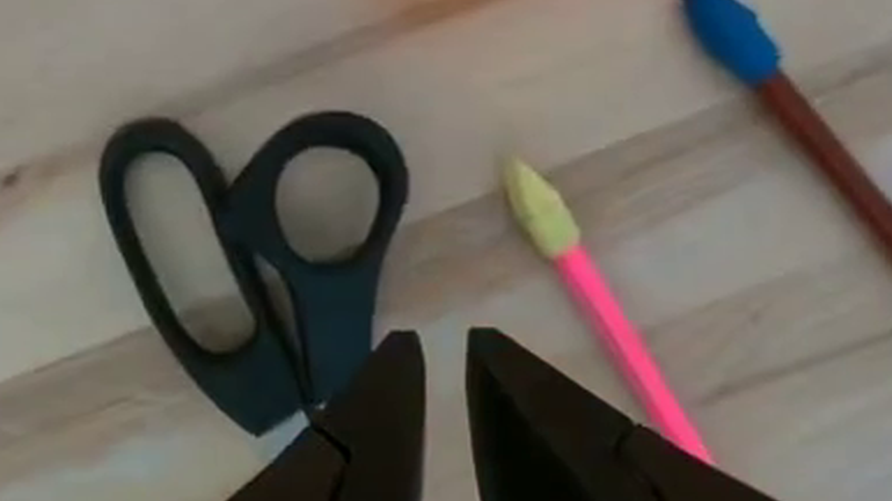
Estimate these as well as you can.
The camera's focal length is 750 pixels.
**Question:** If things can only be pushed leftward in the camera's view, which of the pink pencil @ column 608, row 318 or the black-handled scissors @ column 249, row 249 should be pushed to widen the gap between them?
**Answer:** the black-handled scissors

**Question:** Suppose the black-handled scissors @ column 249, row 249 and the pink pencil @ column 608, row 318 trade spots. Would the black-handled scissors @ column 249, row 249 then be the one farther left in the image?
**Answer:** no

